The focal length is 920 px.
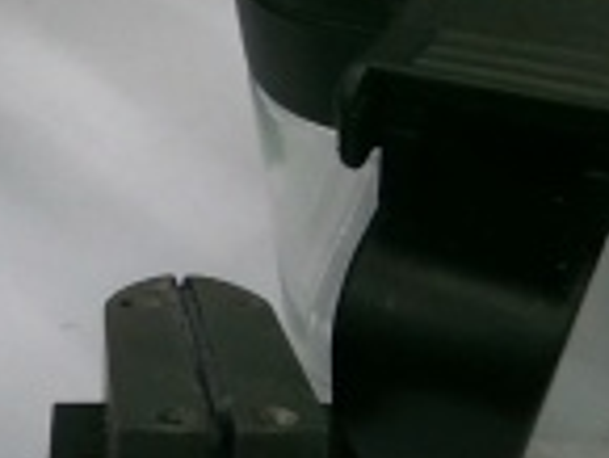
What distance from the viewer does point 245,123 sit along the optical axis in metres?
0.201

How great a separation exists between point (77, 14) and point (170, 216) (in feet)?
0.248

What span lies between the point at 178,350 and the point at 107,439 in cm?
1.1

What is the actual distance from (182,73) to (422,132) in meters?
0.150

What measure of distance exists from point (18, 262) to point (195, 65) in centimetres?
6.5

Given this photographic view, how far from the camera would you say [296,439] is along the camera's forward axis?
7.4 cm

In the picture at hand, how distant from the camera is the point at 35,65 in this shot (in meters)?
0.220

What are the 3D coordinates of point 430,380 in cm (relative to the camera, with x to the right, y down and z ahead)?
(0.9, 1.2, 7.3)

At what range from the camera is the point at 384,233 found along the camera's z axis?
74 mm

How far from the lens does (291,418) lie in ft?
0.248

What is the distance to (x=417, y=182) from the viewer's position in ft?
0.237

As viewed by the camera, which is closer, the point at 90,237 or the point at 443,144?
the point at 443,144

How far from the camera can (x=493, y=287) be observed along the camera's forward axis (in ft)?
0.234

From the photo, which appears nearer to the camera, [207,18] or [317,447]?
[317,447]

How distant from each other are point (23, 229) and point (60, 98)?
39mm

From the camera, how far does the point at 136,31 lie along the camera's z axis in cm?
22.4

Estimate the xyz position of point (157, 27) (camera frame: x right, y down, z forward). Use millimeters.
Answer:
(-36, -49, 225)

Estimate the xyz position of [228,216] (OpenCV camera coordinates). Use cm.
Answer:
(-1.6, -0.2, 18.5)

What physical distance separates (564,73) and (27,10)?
0.639 feet

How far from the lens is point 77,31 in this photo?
0.226 metres
